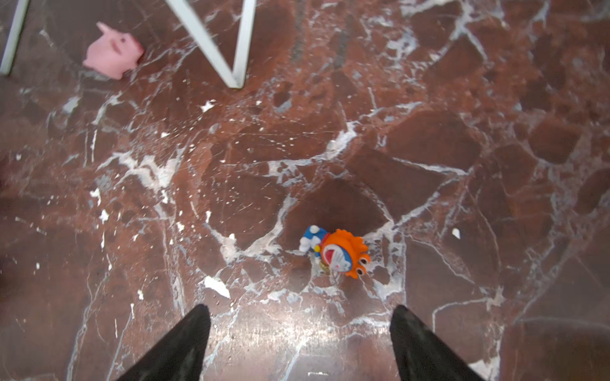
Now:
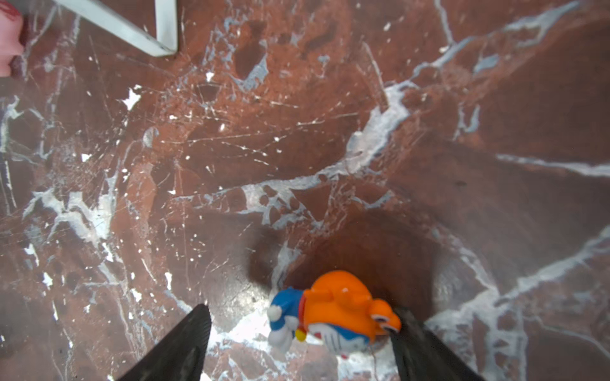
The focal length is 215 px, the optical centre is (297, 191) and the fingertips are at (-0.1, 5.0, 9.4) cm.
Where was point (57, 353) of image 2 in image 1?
[93, 276]
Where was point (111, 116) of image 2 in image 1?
[190, 113]
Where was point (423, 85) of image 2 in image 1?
[363, 124]
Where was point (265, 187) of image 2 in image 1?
[281, 163]
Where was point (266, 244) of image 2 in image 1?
[277, 194]
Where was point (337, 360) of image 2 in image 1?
[312, 265]
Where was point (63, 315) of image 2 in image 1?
[109, 243]
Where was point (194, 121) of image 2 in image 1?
[245, 124]
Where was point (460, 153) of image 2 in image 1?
[378, 155]
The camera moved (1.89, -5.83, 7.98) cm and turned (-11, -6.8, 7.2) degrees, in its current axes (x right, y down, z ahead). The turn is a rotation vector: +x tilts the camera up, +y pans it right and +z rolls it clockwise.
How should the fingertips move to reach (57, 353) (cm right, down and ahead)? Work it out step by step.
Match in image 1: (93, 276)
Lens distortion: small
Without the rotation = (93, 276) rotated by (11, 6.8, -7.2) degrees = (154, 245)
Parallax in y = 245 - 353 = -108 px
Pixels from centre = 245 - 191 = 54 px
Depth = (focal length * move down - pixels from centre * move ahead) / parallax = (215 * (-5.83) - 54 * 7.98) / (-108) = (-1253.45 - 430.92) / (-108) = -1684.37 / (-108) = 15.6 cm
Right of the camera ~ -17.5 cm
Down from the camera ~ 11.1 cm
From the fingertips = (right, down, depth) - fingertips = (-17.5, 11.1, 15.6) - (-0.1, 5.0, 9.4) = (-17.4, 6.1, 6.2) cm
Between the fingers? no
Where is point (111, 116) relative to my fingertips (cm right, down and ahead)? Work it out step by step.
Match in image 1: (190, 113)
Lens distortion: small
Without the rotation = (190, 113) rotated by (11, 6.8, -7.2) degrees = (201, 82)
Parallax in x = 201 - 111 = 90 px
Pixels from centre = 201 - 297 = -96 px
Depth = (focal length * move right - pixels from centre * move ahead) / parallax = (215 * 1.89 - (-96) * 7.98) / 90 = (406.35 - (-766.08)) / 90 = 1172.43 / 90 = 13.0 cm
Right of the camera ~ -11.2 cm
Down from the camera ~ -4.3 cm
From the fingertips = (right, down, depth) - fingertips = (-11.2, -4.3, 13.0) - (-0.1, 5.0, 9.4) = (-11.1, -9.3, 3.6) cm
Between the fingers? no
